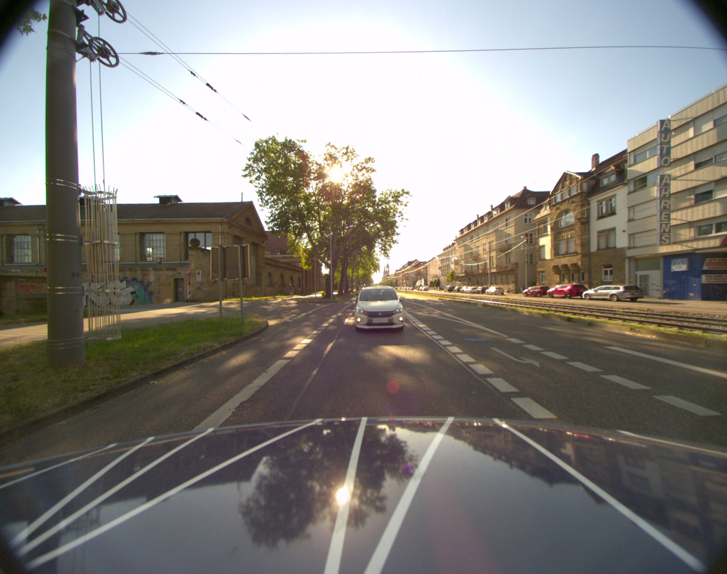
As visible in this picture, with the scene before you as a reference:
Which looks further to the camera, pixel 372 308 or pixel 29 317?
pixel 29 317

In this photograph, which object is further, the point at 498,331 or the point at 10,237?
the point at 10,237

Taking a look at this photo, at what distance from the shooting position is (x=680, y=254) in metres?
21.8

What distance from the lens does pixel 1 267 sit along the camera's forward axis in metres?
23.7

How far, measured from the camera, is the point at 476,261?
207ft

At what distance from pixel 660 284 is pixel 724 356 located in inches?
1067

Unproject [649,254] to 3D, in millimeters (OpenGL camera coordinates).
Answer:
(26826, 3349, -24093)

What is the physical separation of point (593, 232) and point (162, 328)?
134 feet

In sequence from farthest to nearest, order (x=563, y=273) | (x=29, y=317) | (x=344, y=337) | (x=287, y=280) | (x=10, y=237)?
1. (x=287, y=280)
2. (x=563, y=273)
3. (x=10, y=237)
4. (x=29, y=317)
5. (x=344, y=337)

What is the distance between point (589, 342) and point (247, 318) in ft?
39.3

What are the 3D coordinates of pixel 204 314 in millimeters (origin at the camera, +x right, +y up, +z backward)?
(-8192, -1281, -13035)

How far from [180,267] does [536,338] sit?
965 inches

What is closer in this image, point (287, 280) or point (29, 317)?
point (29, 317)

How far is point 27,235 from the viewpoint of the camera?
25835mm

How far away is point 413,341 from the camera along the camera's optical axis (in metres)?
7.41

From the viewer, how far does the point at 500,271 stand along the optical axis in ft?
169

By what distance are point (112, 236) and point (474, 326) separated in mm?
10435

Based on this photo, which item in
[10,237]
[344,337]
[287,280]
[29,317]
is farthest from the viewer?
[287,280]

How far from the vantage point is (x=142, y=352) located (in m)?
5.85

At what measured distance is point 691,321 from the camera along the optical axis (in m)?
11.0

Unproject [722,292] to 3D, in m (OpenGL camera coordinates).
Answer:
(28.89, -0.22, -20.63)

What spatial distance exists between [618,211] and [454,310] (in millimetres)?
26343

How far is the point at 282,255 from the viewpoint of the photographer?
177ft
